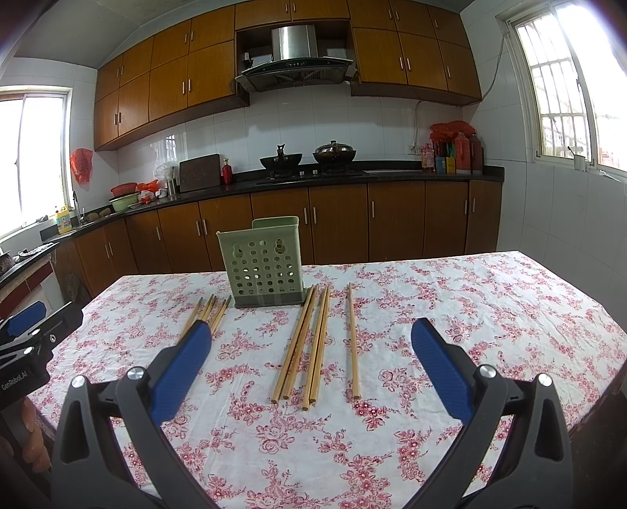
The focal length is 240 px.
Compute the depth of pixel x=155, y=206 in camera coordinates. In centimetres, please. Pixel x=155, y=206 sits about 146.0 centimetres away.
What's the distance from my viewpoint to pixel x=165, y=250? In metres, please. Close to 1.576 metres.
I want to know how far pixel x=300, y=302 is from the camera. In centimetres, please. Depth: 40.6 centimetres.
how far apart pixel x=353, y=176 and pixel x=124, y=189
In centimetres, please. Estimated: 199.2 centimetres.
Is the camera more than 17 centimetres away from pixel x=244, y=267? Yes.
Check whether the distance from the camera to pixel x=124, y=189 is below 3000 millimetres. Yes.
